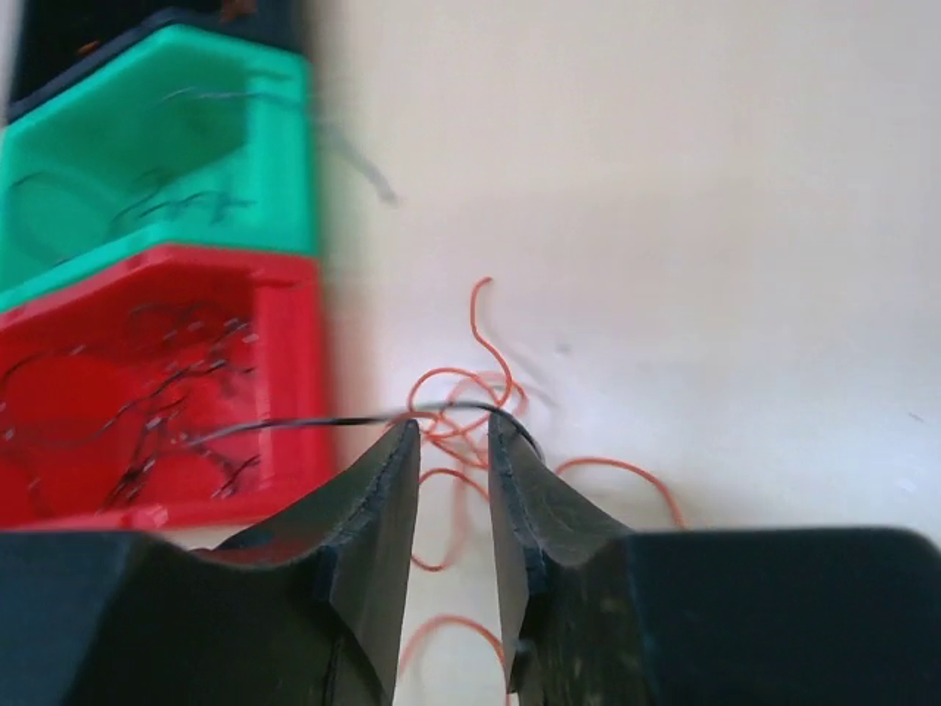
Could you tell me how far to the left or right the green box at pixel column 181, row 143 is from the fingers?
A. 17cm right
B. 17cm left
Answer: B
Along the line the hand is pointing, how far ahead of the fingertips does the green box at pixel column 181, row 143 lie?
A. 35cm
B. 24cm
Answer: B
Should the end effector go left or right so it's aligned with the red box at pixel column 181, row 344?
A. right
B. left
Answer: B
Does the TCP fall short of the red box at pixel column 181, row 344 after 10cm along its heading?
A. Yes
B. No
Answer: A
